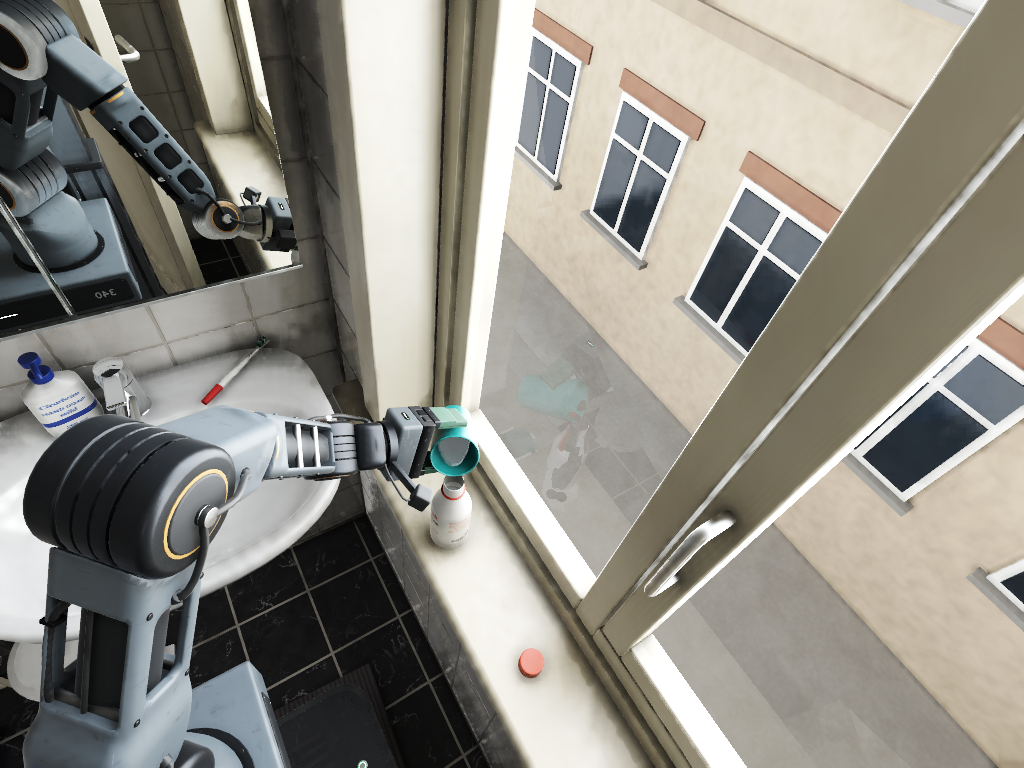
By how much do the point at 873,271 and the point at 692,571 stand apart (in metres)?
0.364

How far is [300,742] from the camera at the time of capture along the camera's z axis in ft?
3.944

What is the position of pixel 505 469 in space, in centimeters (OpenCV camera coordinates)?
(-1.1, 15.1, 97.6)

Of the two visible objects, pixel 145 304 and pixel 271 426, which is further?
pixel 145 304

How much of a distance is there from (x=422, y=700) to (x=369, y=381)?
992mm

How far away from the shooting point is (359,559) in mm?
1723

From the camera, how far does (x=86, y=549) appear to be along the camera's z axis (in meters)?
0.359

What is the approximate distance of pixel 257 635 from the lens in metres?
1.551

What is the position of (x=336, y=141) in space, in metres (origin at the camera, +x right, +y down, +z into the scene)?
(-0.220, -0.304, 0.694)

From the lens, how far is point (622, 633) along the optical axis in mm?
765

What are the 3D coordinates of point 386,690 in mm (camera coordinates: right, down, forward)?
(-341, 834, 1506)

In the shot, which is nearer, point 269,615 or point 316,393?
point 316,393

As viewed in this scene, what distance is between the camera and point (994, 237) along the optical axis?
270 millimetres

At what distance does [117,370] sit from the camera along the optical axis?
0.875 meters

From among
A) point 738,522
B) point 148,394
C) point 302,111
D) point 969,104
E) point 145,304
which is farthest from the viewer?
point 148,394

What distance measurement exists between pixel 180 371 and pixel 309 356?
0.815ft

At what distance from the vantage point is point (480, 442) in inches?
39.58

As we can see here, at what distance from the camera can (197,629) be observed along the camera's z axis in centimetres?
154.1

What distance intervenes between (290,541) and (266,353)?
39.2 centimetres

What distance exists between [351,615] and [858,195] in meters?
1.658

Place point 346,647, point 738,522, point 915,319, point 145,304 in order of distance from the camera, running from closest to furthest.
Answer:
point 915,319 → point 738,522 → point 145,304 → point 346,647

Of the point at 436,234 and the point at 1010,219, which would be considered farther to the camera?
the point at 436,234

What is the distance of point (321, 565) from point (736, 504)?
59.39 inches
